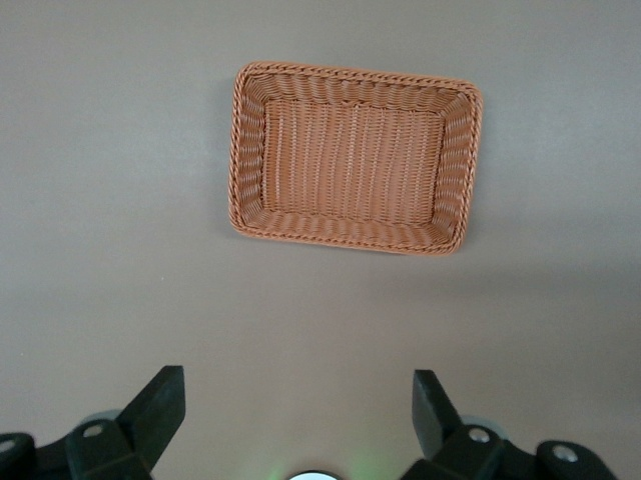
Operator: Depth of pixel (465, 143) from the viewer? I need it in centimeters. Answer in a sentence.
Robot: From where the picture was taken, pixel (465, 143) is about 53.9 cm away.
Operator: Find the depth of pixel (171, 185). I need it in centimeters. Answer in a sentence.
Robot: The scene depth at pixel (171, 185) is 62.0 cm.
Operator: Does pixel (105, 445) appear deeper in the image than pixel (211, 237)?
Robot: No.
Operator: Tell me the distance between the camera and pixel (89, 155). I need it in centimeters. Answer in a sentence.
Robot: By my estimate, pixel (89, 155) is 61.5 cm from the camera.
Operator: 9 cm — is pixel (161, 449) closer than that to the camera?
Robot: No.
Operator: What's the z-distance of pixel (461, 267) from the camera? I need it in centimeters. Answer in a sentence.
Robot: The distance between the camera and pixel (461, 267) comes out to 62.7 cm.
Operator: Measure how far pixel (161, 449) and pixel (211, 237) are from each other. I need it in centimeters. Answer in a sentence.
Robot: Pixel (161, 449) and pixel (211, 237) sit about 52.2 cm from each other.
